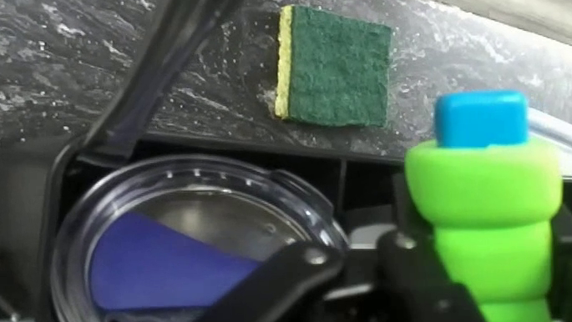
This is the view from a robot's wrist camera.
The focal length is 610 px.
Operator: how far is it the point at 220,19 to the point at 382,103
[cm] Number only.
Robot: 30.2
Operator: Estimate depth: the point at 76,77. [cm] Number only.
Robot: 32.5
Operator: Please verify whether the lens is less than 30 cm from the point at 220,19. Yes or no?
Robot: Yes.
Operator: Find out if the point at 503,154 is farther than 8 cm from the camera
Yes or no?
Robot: Yes.
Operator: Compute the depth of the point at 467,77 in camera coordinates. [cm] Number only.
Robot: 48.4
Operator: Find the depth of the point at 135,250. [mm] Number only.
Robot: 184
